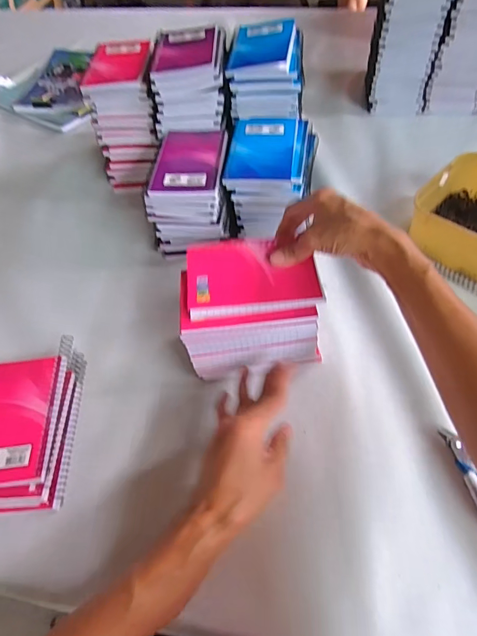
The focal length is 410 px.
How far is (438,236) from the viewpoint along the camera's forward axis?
51.3 cm

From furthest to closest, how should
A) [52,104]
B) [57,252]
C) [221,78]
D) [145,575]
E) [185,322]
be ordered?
[52,104]
[57,252]
[221,78]
[185,322]
[145,575]

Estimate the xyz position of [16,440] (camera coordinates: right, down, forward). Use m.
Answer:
(-0.214, 0.118, 0.398)

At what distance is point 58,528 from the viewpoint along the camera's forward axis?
37.6 cm

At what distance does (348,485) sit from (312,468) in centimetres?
3.6

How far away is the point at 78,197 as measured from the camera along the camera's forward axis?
670 millimetres

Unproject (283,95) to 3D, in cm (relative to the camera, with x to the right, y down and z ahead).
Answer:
(6.1, -29.8, 55.1)

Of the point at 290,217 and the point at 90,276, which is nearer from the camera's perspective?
the point at 290,217

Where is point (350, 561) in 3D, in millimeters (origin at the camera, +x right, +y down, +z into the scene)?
(96, 208, 353)

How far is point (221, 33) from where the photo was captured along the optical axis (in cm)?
58.8

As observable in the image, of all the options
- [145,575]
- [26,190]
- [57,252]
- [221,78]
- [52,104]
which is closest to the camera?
[145,575]

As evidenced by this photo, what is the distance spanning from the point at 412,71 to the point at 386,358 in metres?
0.55

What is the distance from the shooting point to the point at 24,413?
0.41 meters

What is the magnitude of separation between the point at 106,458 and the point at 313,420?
0.697ft

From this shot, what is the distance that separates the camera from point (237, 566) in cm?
35.6

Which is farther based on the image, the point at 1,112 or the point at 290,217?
the point at 1,112

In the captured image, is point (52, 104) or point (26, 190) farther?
point (52, 104)

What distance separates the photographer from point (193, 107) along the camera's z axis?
554 millimetres

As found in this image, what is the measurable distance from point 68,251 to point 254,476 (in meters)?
0.44

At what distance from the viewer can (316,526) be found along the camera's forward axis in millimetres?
368

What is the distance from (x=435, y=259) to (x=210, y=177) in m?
0.30

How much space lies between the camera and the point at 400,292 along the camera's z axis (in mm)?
326

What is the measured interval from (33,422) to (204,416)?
169 millimetres
